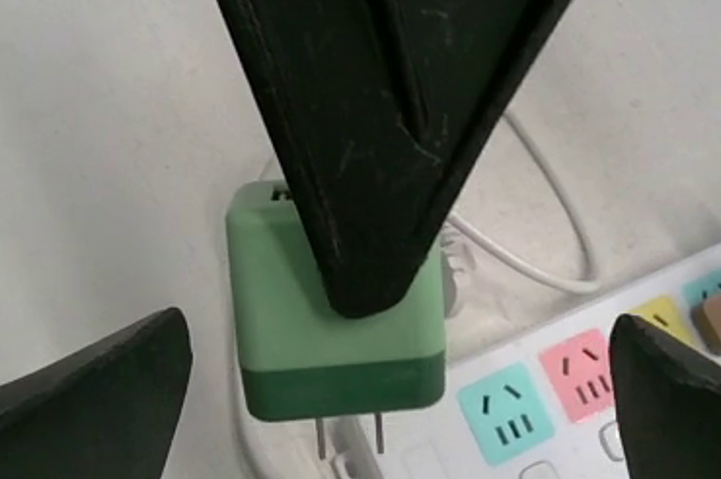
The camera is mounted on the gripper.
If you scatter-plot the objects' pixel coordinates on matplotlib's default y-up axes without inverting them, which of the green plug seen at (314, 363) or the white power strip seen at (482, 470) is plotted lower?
the green plug

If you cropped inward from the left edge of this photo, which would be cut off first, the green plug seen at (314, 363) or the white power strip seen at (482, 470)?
the green plug

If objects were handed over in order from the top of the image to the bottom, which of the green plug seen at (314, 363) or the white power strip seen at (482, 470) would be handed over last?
the white power strip

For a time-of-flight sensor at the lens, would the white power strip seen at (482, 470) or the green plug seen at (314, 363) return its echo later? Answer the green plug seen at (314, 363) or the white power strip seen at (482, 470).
the white power strip

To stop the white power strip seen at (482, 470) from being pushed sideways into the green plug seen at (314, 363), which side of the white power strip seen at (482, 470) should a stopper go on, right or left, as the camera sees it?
left

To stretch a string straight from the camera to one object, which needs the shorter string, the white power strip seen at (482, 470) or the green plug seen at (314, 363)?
the green plug

